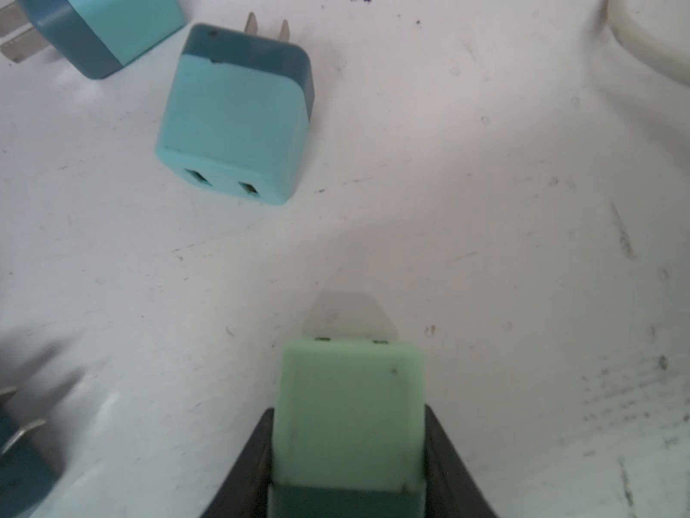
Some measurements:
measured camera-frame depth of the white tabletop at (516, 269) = 10.9 centimeters.
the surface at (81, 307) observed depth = 10.4 centimeters.
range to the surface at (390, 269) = 10.8 centimeters.
